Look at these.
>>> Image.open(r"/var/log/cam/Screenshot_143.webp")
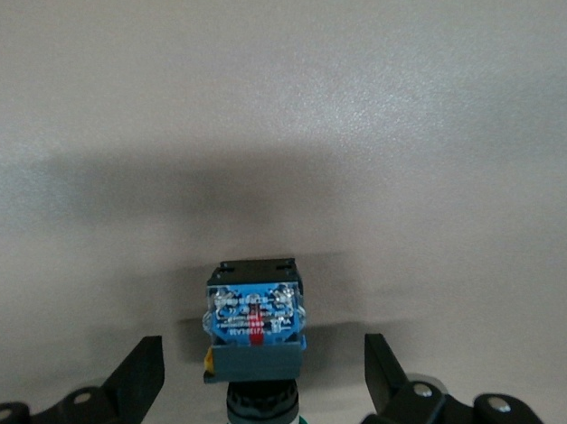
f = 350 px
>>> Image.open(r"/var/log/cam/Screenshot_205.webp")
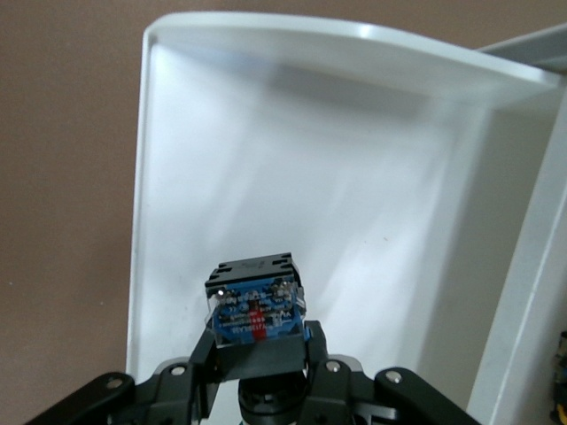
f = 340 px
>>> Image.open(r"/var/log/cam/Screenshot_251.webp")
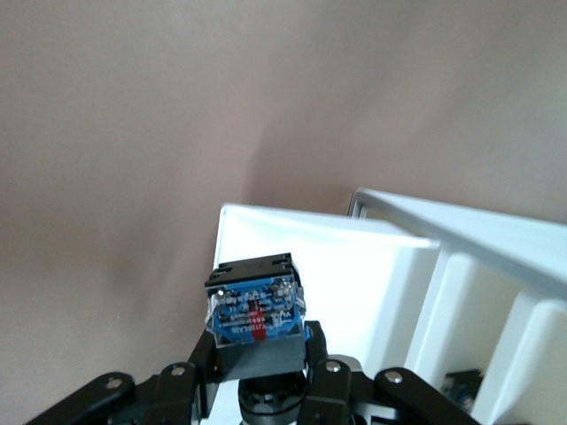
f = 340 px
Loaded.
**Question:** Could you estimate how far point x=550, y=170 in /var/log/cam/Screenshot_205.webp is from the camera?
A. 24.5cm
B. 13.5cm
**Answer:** B.

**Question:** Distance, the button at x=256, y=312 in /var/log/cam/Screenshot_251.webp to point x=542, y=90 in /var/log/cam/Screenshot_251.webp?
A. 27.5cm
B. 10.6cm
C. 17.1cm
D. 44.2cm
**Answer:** D.

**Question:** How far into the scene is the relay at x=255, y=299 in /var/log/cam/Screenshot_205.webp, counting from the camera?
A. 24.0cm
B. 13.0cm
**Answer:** B.

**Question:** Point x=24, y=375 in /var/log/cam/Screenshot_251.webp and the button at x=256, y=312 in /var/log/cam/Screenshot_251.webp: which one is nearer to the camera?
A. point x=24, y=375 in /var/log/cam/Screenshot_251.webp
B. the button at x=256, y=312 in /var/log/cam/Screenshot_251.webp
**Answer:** B.

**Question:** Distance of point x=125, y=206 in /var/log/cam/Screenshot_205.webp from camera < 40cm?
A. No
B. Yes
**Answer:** B.

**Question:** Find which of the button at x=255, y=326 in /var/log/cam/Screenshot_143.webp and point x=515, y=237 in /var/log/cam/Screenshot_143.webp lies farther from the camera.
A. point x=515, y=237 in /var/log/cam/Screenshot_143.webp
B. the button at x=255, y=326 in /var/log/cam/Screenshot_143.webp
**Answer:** A.

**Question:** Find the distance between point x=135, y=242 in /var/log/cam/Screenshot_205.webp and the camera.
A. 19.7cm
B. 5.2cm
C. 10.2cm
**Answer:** A.

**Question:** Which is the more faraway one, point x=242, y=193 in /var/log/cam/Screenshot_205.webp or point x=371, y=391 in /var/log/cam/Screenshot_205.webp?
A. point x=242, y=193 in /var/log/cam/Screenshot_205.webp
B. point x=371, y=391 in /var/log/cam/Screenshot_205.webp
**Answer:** A.

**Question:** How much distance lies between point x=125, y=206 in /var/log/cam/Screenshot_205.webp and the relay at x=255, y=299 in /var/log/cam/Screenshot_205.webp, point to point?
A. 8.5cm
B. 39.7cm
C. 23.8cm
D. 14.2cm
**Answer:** D.

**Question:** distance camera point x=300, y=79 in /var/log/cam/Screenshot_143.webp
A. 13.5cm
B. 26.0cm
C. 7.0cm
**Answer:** A.

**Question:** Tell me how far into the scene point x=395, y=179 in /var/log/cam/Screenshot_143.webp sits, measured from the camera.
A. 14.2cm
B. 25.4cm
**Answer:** A.

